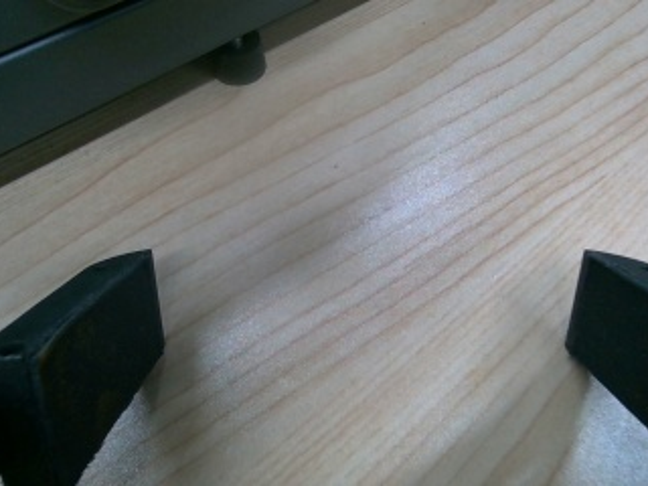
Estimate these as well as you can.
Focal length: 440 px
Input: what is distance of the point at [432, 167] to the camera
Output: The depth of the point at [432, 167] is 8.4 cm.
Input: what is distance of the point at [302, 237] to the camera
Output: The depth of the point at [302, 237] is 7.7 cm.
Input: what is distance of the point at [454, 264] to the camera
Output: The depth of the point at [454, 264] is 7.5 cm.
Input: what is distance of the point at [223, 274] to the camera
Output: The depth of the point at [223, 274] is 7.3 cm.
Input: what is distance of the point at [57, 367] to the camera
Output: The depth of the point at [57, 367] is 4.0 cm.
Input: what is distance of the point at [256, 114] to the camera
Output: The depth of the point at [256, 114] is 8.9 cm.
